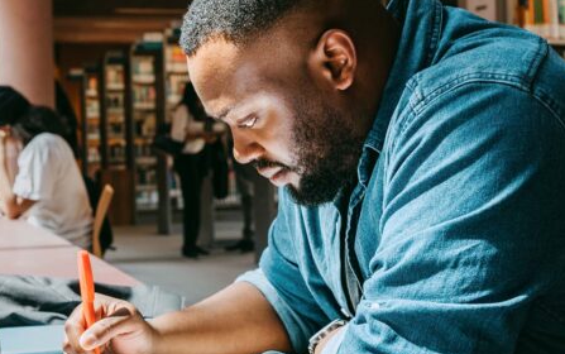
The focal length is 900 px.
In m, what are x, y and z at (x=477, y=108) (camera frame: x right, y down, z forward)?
(0.19, -0.07, 0.87)

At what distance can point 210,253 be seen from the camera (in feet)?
26.5

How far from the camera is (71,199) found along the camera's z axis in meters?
4.27

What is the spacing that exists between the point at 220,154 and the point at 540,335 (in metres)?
7.68

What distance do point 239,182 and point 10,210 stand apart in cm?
482

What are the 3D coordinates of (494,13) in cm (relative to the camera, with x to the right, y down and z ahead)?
(119, -92, 508)

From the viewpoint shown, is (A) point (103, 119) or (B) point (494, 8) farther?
(A) point (103, 119)

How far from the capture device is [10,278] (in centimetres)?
173

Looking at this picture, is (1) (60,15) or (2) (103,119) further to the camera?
(1) (60,15)

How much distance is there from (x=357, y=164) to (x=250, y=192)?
7641 mm

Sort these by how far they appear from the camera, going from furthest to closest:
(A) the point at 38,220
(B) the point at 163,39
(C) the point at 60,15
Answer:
(C) the point at 60,15, (B) the point at 163,39, (A) the point at 38,220

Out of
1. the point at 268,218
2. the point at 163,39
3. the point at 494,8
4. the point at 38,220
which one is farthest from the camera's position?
the point at 163,39

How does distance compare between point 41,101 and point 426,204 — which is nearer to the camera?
point 426,204

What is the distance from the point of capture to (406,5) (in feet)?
3.81

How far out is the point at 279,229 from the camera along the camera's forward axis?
1.44 m

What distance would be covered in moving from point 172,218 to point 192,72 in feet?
31.2

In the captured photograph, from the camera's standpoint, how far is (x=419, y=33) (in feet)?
3.48

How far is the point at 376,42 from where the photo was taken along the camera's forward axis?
108 centimetres

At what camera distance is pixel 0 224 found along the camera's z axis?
145 inches

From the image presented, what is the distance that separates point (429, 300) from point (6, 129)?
3.99m

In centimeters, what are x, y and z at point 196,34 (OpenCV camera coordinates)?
(-10, -17, 107)

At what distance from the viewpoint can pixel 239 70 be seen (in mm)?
1029

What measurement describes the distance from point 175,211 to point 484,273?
1002 cm
